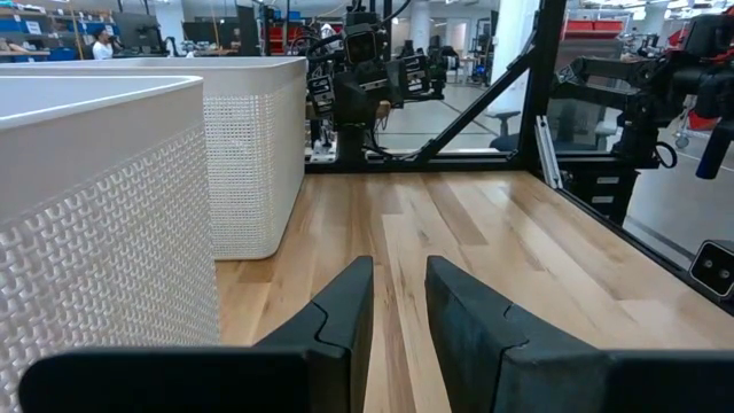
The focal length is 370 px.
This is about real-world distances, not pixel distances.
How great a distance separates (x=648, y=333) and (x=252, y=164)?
0.419 metres

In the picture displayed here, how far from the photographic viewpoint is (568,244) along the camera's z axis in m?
0.487

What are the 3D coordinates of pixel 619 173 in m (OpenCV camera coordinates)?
(0.544, -0.078, 0.800)

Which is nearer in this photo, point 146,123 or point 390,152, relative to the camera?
point 146,123

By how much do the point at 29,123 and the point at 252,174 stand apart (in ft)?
0.977

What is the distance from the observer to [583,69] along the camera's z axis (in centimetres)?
88.9

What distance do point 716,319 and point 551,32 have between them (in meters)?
0.536

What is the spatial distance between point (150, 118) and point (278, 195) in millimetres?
291

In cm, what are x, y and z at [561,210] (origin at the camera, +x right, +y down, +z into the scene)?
(30.5, 0.2, 58.8)

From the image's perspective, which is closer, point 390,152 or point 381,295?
point 381,295

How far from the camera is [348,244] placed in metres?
0.479

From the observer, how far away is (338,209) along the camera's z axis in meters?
0.582

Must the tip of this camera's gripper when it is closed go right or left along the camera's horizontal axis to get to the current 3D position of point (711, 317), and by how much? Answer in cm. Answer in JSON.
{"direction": "right", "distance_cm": 32.4}

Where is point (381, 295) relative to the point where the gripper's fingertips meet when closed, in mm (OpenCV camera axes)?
(2, 70, 274)

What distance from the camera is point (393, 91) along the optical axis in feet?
1.884

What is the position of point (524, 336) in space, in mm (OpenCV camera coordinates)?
(26, 21, 62)

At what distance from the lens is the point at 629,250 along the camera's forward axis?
47.2 cm

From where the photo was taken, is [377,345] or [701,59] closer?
[377,345]

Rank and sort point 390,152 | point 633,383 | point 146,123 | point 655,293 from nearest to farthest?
point 633,383
point 146,123
point 655,293
point 390,152

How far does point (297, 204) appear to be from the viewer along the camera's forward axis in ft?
1.948

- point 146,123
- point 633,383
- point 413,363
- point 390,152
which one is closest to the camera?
point 633,383

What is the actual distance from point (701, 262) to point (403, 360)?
0.340 metres

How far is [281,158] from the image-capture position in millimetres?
454

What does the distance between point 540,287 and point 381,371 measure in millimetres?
210

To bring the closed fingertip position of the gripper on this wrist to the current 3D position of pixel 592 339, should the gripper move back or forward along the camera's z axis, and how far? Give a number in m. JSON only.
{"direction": "forward", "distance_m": 0.219}

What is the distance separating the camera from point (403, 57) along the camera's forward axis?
0.553m

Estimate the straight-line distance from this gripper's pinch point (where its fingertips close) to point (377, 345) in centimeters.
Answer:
23.2
